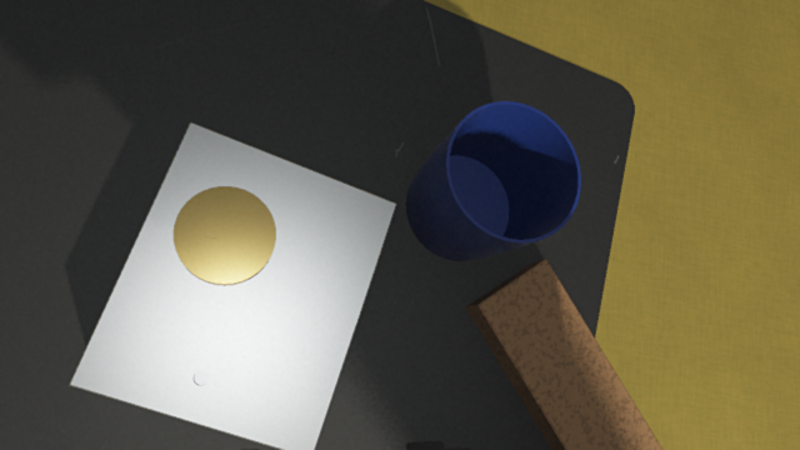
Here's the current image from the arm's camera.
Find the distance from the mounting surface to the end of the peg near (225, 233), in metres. 0.008
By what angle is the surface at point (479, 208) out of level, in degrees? 0
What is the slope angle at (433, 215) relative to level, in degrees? 89
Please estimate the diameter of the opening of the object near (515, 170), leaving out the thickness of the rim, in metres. 0.057
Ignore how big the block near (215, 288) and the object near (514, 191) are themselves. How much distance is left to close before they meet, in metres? 0.014
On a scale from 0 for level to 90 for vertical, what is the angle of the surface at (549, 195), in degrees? 89
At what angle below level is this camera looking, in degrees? 71
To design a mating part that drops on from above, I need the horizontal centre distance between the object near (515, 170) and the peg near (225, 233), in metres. 0.114
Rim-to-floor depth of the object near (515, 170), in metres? 0.062
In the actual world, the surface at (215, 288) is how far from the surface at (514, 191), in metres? 0.152
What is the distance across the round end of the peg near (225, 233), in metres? 0.037
